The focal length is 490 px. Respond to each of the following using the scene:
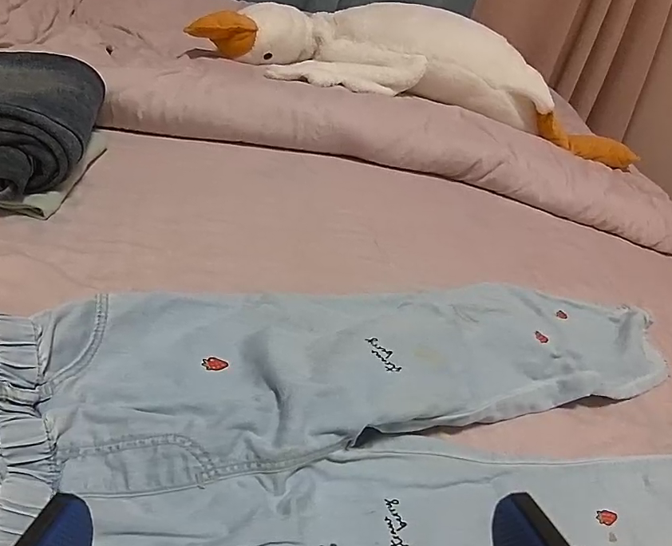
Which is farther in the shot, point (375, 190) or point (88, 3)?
point (88, 3)

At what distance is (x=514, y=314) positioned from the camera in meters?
0.41

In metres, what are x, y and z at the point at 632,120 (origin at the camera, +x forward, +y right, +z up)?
(1.586, 1.136, 0.633)

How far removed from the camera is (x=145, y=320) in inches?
12.48

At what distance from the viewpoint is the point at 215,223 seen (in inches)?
18.64

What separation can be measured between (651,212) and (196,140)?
2.747ft

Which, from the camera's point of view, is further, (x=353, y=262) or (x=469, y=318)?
(x=353, y=262)

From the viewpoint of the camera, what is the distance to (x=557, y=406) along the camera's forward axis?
39.2 cm

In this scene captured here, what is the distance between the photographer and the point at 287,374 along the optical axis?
0.29 meters

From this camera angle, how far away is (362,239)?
52.3 centimetres

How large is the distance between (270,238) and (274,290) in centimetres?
8.3

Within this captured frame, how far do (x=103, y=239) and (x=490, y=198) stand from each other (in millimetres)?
555

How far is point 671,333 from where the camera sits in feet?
1.92

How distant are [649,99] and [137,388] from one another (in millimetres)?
1943

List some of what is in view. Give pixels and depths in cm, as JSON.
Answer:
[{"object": "rumpled duvet", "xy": [298, 109], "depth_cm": 65.1}, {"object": "plush goose", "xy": [401, 53], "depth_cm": 81.4}]

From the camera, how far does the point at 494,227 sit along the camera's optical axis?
0.65m

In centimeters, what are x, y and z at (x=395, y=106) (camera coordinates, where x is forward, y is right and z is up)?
(73.5, 9.4, 26.2)

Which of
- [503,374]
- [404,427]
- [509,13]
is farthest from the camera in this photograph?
[509,13]
